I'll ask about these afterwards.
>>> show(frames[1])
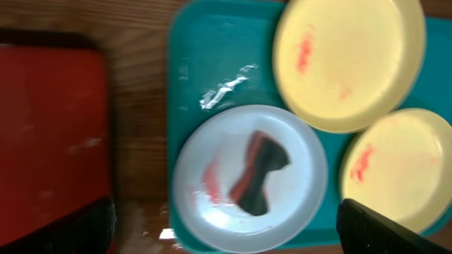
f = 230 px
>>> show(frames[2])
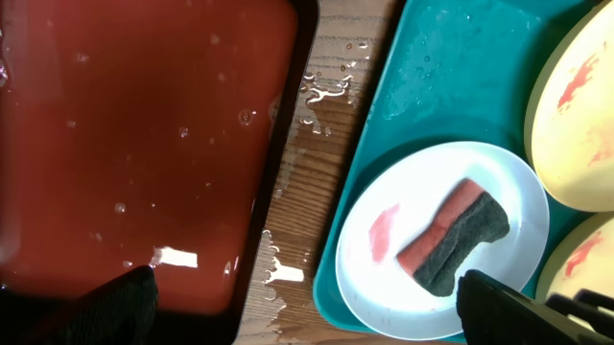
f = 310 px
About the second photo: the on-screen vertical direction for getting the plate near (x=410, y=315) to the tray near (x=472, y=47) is up
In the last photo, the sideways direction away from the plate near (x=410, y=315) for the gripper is left.
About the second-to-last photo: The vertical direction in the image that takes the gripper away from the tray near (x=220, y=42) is down.
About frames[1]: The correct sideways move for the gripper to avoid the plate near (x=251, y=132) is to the left.
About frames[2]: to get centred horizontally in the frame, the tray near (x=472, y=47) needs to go left.
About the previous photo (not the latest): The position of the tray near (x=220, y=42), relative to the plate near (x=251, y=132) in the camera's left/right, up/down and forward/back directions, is 3.7 centimetres left, 10.2 centimetres up and 2.3 centimetres back.
